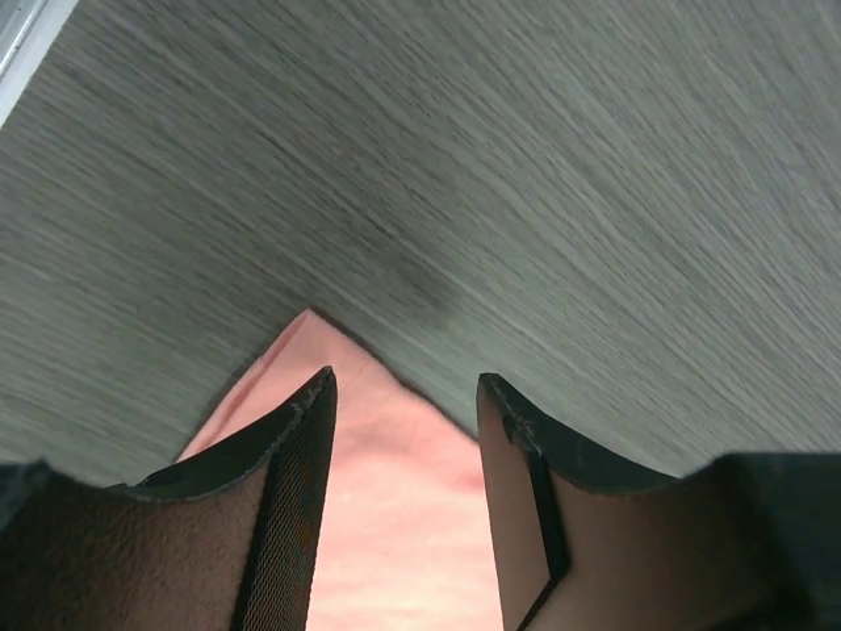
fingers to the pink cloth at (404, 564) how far 3.7 inches
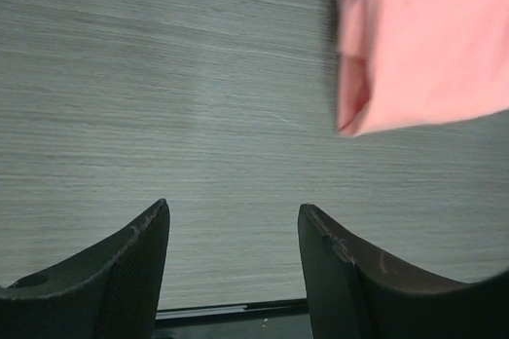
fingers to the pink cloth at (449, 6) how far 10.2 inches
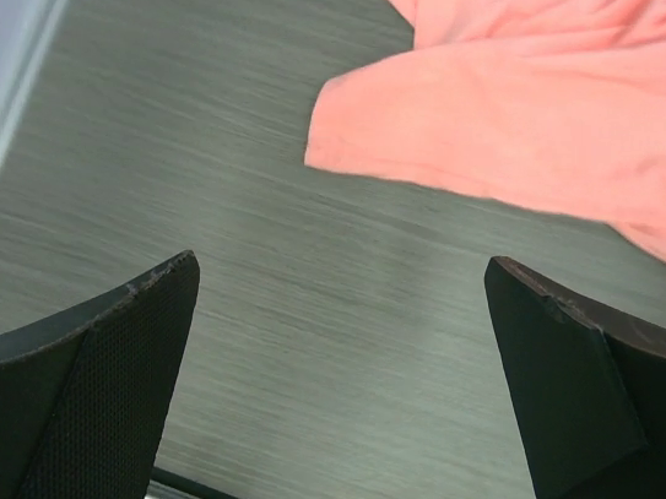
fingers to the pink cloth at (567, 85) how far 12.1 inches
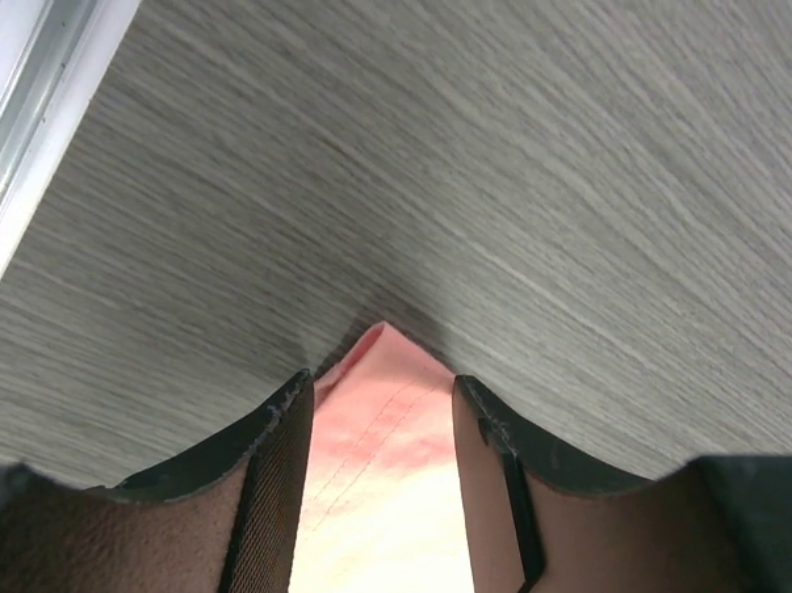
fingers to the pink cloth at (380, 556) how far 3.1 inches
